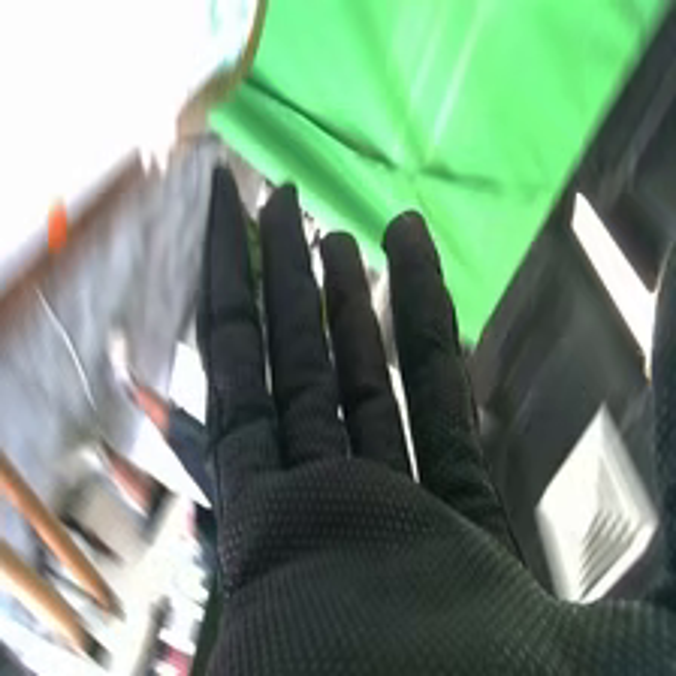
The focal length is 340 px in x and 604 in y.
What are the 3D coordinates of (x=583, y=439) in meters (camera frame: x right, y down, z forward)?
(1.404, 0.337, 1.956)

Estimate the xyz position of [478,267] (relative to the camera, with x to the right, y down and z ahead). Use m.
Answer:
(0.569, -0.160, 1.413)

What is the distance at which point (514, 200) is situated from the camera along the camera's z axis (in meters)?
1.328

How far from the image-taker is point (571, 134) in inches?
48.98

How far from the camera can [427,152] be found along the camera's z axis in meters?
1.253

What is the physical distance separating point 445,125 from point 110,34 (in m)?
1.192

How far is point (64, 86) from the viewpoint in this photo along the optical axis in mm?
166

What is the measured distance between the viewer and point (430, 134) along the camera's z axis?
1232mm

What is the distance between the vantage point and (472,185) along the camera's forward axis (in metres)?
1.297

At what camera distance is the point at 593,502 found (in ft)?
6.065

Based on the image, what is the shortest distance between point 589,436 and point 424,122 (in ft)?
5.005

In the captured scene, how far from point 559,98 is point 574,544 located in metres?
1.446

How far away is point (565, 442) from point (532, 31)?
1515mm

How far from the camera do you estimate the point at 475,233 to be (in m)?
1.365

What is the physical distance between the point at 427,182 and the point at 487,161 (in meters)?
0.224

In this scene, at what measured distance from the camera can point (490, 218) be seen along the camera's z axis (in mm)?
1348

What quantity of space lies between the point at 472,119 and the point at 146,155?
1.196 m

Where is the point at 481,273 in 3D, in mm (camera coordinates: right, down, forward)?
(586, -147, 1423)
